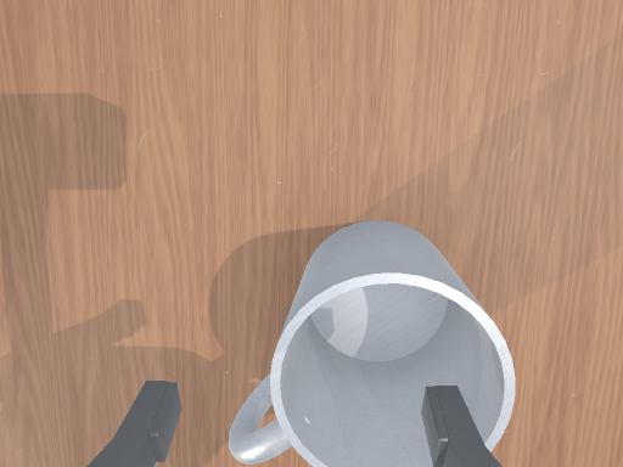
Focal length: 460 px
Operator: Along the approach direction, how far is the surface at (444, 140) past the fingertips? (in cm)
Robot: Around 10 centimetres to go.
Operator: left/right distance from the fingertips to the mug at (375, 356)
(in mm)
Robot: For the mug at (375, 356): 32 millimetres right.
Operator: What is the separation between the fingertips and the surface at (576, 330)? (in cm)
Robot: 15 centimetres away.
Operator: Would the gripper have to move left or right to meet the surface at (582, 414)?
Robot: Should be right.
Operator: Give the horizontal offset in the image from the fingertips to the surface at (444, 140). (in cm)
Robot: It comes to 6 centimetres right.
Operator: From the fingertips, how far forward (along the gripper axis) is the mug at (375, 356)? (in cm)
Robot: Roughly 7 centimetres ahead of the tips.
